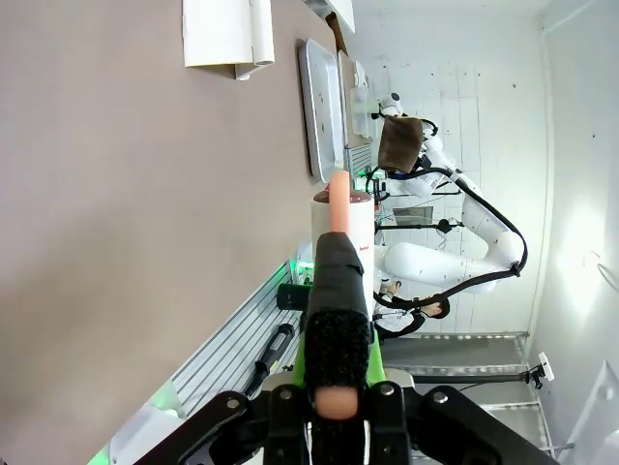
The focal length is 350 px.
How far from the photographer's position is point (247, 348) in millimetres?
797

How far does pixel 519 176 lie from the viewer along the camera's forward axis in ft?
11.010

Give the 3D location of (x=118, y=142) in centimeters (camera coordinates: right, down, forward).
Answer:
(-17.8, -8.8, 28.4)

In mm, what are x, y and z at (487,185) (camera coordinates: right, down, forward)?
(1970, -578, 3526)

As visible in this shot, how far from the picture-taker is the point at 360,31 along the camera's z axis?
11.420ft

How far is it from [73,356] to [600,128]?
319.8 cm

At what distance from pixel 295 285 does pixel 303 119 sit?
1.563 ft

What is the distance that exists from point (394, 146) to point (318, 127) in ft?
0.744

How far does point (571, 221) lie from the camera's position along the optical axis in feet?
8.806

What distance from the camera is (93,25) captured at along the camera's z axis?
0.230m

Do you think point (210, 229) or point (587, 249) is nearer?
point (210, 229)

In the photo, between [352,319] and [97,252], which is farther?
[97,252]

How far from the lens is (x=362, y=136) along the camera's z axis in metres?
2.401

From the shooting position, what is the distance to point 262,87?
1.870ft

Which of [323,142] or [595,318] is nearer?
[323,142]

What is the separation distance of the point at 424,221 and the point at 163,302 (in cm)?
286.7

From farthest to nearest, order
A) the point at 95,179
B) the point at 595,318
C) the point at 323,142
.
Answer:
1. the point at 595,318
2. the point at 323,142
3. the point at 95,179

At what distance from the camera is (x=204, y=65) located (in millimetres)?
405

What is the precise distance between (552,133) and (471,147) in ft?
3.186

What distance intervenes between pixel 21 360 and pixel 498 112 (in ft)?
13.324

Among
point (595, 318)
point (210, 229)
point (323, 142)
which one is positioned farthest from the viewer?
point (595, 318)

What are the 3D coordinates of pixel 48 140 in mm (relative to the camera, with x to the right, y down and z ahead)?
(-202, -75, 210)

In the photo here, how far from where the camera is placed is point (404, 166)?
951 mm
